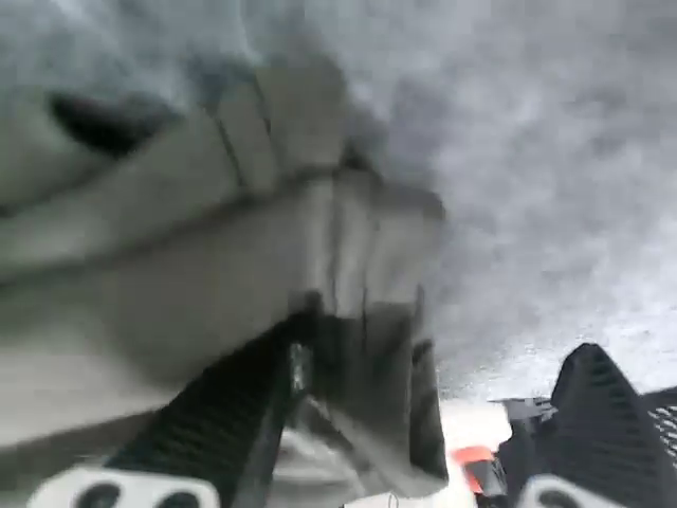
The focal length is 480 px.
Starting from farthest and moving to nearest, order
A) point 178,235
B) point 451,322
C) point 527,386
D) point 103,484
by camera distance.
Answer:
1. point 527,386
2. point 451,322
3. point 178,235
4. point 103,484

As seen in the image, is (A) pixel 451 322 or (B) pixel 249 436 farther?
(A) pixel 451 322

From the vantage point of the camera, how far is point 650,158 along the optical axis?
0.355 ft

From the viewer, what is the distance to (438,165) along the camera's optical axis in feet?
0.34

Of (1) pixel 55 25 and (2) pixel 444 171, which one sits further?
(2) pixel 444 171

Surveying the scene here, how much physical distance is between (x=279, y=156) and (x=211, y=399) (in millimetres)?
50

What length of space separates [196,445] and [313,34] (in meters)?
0.07

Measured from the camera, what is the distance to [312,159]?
0.313ft

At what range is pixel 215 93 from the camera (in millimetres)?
84

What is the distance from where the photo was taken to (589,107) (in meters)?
0.10

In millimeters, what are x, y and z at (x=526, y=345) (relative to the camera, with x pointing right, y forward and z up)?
(70, 188, -36)

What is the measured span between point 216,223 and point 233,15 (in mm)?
37

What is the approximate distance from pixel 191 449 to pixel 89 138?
59mm

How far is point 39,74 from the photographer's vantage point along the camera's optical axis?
0.253 feet

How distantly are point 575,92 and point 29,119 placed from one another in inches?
3.89

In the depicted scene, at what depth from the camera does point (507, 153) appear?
0.10 m

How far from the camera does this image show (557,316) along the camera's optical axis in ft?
0.56

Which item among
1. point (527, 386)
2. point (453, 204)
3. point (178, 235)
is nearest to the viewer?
point (178, 235)

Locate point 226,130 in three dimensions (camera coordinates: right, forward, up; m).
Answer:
(-0.022, 0.087, 0.023)

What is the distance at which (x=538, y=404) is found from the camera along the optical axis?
0.25 meters

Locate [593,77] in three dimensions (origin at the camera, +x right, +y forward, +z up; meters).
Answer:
(0.046, 0.089, 0.033)

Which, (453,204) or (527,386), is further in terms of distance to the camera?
(527,386)

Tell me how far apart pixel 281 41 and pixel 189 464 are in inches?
2.81
